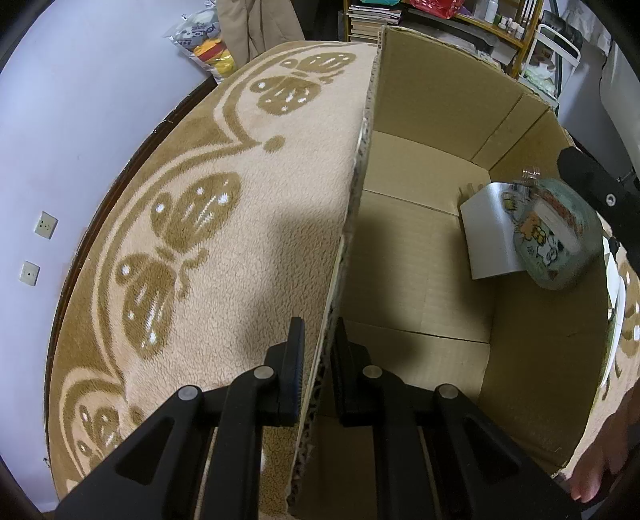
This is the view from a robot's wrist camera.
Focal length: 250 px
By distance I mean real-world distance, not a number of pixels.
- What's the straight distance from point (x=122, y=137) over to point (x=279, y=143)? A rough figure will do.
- 92 cm
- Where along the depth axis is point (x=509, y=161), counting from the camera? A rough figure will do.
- 15 cm
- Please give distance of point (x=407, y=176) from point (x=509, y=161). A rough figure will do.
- 10 cm
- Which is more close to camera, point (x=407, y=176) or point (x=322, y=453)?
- point (x=322, y=453)
